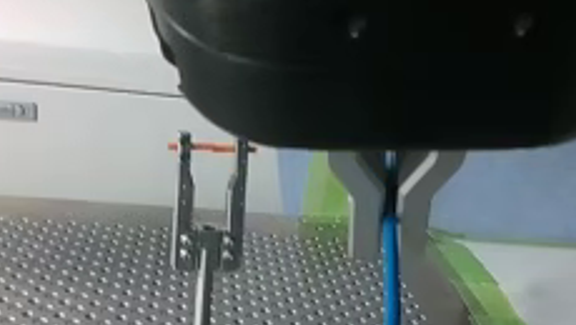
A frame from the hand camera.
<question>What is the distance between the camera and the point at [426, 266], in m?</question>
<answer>0.675 m</answer>
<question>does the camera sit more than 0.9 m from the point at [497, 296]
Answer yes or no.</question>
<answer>no</answer>
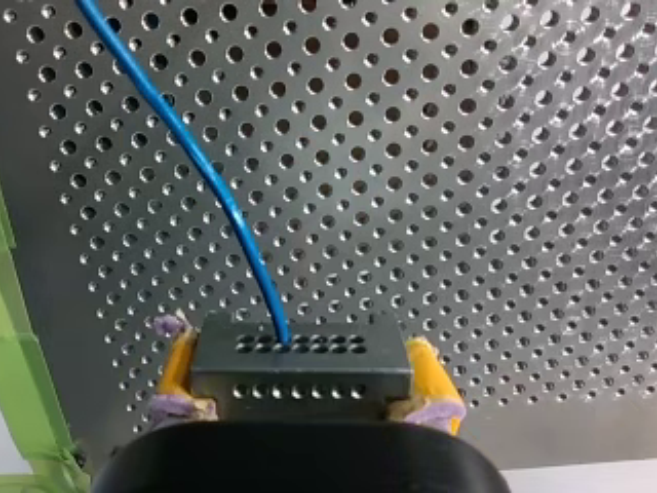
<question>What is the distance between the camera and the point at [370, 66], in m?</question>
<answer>0.329 m</answer>
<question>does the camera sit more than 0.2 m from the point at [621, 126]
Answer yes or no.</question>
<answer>yes</answer>
